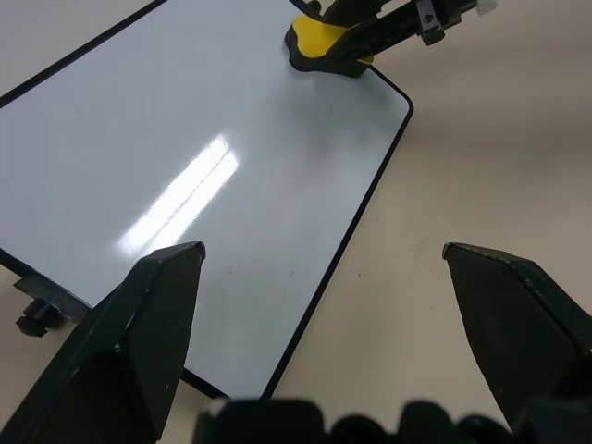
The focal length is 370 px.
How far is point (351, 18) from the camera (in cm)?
26.5
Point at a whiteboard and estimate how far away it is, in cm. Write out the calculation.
Position in the image: (181, 133)
Edge pixels: (61, 70), (338, 253)
Apparent span = √((338 − 61)² + (253 − 70)²) = 332 px
Actual span ≈ 17.4 cm
Depth = focal length × actual span ÷ apparent span = 370 × 17.4 ÷ 332 = 19.4 cm
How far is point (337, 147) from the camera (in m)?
0.24
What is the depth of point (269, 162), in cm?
21.6
